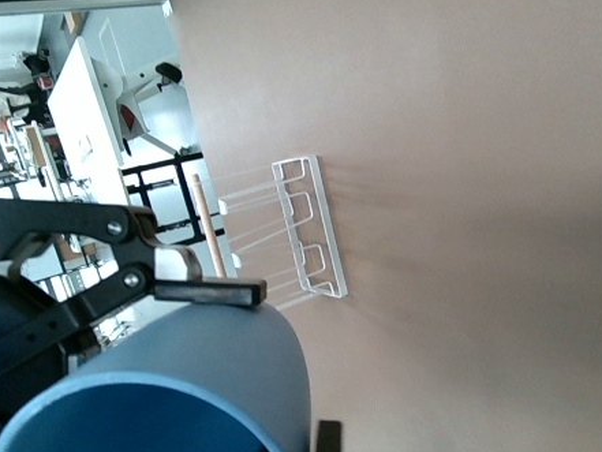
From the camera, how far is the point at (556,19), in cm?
41.8 cm
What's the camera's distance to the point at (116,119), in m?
2.137 m
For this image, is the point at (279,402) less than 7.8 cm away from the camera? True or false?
false
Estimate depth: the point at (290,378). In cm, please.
15.8 cm
